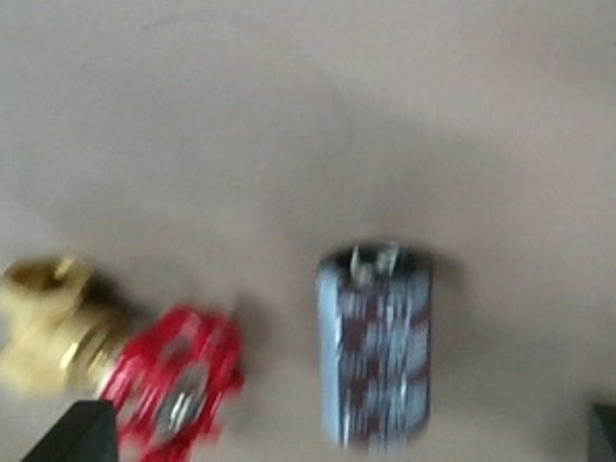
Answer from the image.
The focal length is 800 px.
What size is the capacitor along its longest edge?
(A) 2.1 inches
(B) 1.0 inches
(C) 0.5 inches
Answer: A
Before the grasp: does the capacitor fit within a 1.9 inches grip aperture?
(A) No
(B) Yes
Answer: B
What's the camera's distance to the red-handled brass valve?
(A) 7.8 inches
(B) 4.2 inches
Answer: A
